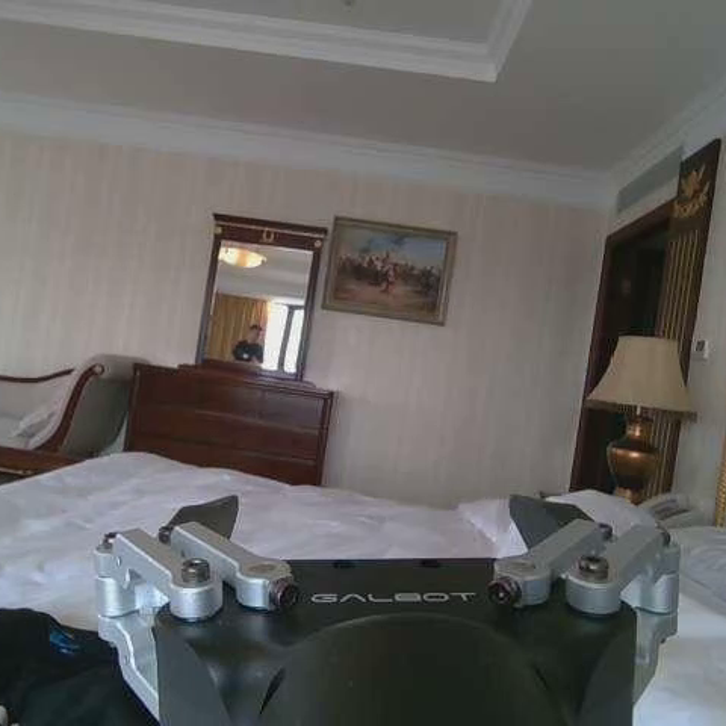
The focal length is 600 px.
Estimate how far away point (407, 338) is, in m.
3.753
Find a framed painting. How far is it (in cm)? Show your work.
Location: (389, 271)
Edge pixels: (329, 262), (450, 279)
Size in pixels = sqrt((450 - 329)**2 + (279 - 262)**2) = 122 px
Real size ~ 76.9 cm
Depth = focal length * real size / size in pixels = 600 * 76.9 / 122 = 378.2 cm
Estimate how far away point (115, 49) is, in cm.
302.5
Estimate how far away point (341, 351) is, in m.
3.765
